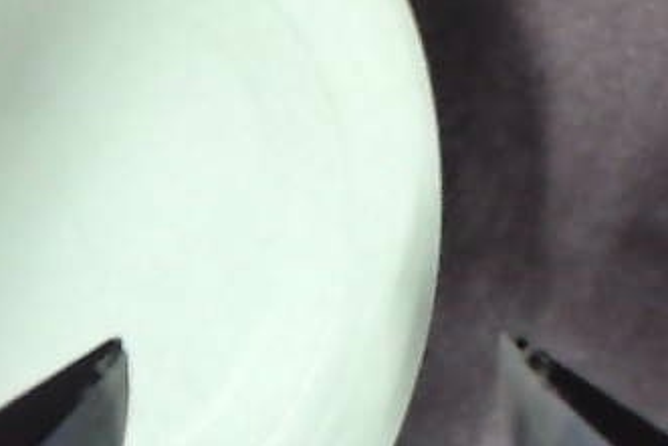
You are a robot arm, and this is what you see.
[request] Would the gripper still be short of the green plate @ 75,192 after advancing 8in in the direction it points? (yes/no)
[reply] no
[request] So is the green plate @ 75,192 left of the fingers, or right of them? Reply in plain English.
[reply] With respect to the fingers, the green plate @ 75,192 is located on the left.
